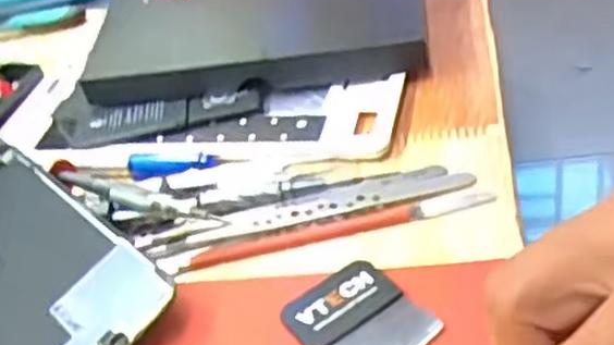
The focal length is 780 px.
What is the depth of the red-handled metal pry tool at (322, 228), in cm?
31.8
